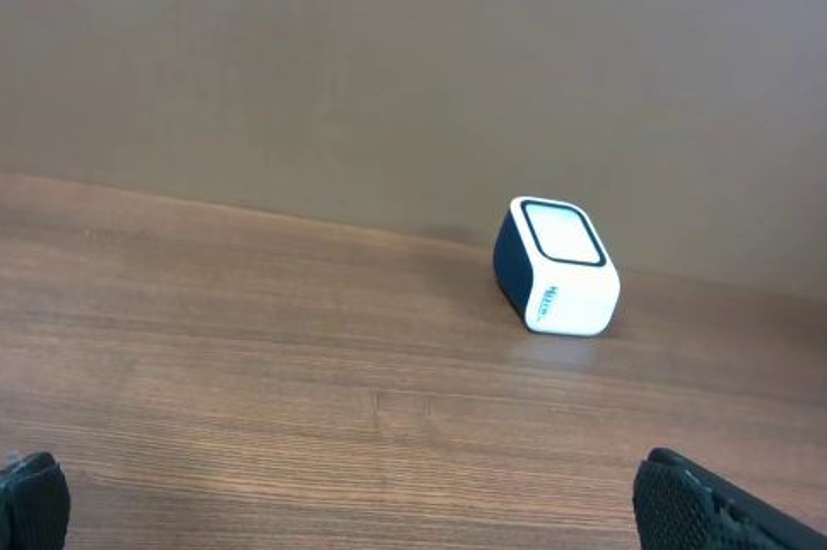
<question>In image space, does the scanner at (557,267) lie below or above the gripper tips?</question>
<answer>above</answer>
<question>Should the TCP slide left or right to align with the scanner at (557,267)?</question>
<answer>right</answer>
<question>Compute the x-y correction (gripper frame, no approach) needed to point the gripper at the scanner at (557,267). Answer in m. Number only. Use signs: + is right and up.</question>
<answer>0.175, -0.124</answer>
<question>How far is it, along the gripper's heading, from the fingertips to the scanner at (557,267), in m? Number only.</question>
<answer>0.368</answer>
